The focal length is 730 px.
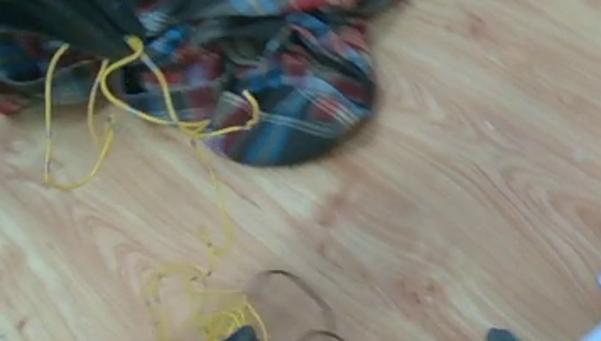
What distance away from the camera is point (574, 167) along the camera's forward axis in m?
0.44

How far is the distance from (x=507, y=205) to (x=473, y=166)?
39mm

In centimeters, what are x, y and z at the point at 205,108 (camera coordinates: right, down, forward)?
(-6.5, -4.3, 54.4)

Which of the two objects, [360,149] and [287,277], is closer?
[287,277]

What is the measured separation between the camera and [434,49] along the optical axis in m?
0.54

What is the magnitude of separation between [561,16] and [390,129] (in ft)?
0.51

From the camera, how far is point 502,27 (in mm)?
535

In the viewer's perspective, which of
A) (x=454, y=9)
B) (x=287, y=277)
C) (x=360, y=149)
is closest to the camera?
(x=287, y=277)

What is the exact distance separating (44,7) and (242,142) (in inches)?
10.63

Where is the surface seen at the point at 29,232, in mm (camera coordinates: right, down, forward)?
(-192, 46, 551)

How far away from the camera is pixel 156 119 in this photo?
1.877 ft

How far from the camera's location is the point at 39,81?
1.915ft

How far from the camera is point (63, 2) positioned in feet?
0.82

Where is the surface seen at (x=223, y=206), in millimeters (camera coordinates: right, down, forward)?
(-50, 26, 511)

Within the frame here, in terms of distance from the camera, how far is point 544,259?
0.41 metres

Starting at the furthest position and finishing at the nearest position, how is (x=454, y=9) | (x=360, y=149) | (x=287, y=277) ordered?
(x=454, y=9) → (x=360, y=149) → (x=287, y=277)

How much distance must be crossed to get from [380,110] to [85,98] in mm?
238

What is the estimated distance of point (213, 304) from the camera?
464mm

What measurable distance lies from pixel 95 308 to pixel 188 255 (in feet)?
0.23

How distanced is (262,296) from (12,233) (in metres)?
0.21

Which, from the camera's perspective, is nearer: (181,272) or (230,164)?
(181,272)

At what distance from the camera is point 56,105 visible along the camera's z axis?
63.0 centimetres
